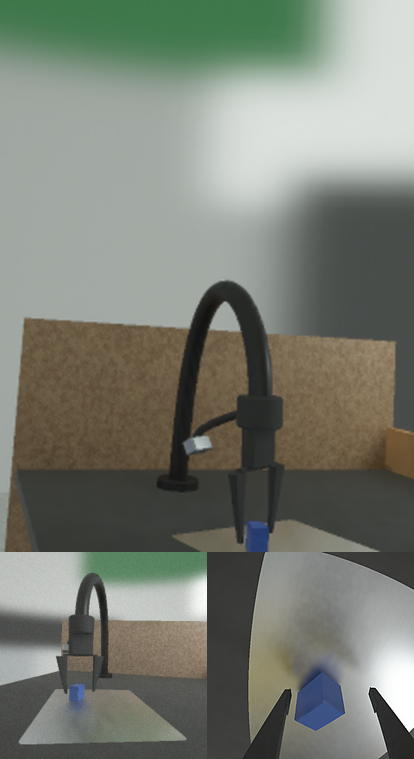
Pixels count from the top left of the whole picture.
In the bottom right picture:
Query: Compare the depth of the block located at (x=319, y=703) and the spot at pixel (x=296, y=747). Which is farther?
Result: Comparing the block located at (x=319, y=703) with the spot at pixel (x=296, y=747), the object at greater depth is the spot at pixel (x=296, y=747).
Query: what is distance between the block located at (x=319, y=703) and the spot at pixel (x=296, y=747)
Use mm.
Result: The segment joining the block located at (x=319, y=703) and the spot at pixel (x=296, y=747) has a length of 170 mm.
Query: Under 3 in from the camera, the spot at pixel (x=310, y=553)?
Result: No
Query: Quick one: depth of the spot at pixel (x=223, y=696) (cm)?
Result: The distance from the camera to the spot at pixel (x=223, y=696) is 19.1 cm.
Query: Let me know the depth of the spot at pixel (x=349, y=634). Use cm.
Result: From the lens, the spot at pixel (x=349, y=634) is about 14.1 cm away.
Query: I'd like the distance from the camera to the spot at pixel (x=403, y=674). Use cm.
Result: The depth of the spot at pixel (x=403, y=674) is 16.2 cm.
